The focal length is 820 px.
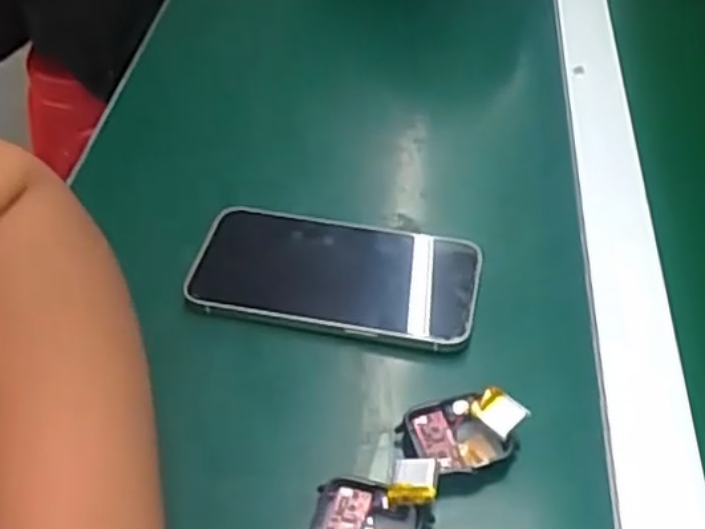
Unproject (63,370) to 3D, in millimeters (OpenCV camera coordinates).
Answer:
(-104, 38, 299)

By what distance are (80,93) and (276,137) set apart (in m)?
0.49

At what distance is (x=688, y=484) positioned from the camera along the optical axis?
0.74 meters

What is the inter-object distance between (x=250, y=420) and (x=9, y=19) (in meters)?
0.94

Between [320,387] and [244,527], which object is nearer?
[244,527]

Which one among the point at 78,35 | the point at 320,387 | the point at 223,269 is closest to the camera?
the point at 320,387

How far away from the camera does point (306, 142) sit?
2.604 ft

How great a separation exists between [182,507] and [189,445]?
0.093 feet

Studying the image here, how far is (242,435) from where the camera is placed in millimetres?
360

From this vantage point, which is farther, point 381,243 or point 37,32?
point 37,32

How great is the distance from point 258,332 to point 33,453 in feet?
0.49

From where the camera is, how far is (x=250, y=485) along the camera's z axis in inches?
13.52

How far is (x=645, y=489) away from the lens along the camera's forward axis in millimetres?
759

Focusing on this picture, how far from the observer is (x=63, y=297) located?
0.32 metres

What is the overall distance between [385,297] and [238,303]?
7.3 cm

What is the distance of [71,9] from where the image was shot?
101.7 centimetres

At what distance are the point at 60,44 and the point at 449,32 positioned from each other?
2.066 ft

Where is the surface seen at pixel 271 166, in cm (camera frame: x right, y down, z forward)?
(-8.2, -9.8, 82.7)

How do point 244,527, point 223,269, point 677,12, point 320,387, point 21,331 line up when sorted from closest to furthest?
point 21,331 < point 244,527 < point 320,387 < point 223,269 < point 677,12

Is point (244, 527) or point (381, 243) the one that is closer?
point (244, 527)

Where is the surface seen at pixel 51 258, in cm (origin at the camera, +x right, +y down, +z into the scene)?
(-11.9, -0.2, 32.7)

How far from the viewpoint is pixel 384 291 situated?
40.6 cm

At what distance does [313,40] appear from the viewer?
0.74 meters
